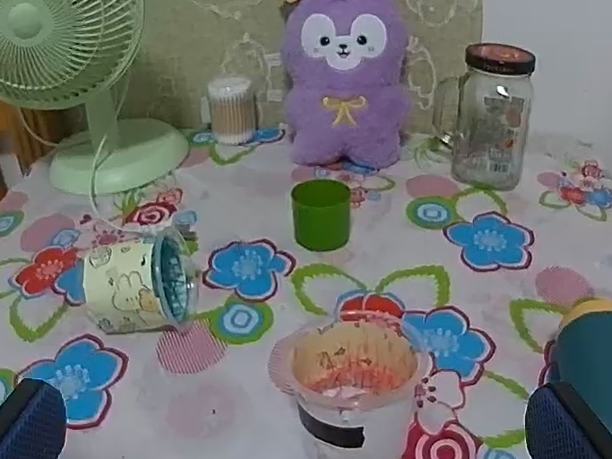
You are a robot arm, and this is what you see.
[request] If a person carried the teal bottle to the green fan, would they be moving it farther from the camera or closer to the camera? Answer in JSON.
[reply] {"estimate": "farther"}
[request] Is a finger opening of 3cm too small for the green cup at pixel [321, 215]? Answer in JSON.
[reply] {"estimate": true}
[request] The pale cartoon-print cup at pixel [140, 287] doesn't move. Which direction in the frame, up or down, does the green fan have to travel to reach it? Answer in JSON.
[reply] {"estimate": "down"}
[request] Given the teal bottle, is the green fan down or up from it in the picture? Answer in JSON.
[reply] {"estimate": "up"}
